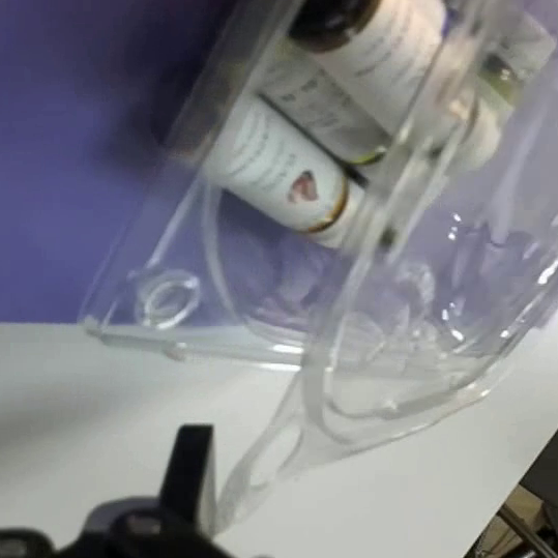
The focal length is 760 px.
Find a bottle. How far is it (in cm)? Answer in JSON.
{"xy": [268, 164], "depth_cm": 19.4}
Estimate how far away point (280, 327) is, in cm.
28.1
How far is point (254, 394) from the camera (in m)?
0.306
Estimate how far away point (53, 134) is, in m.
0.182
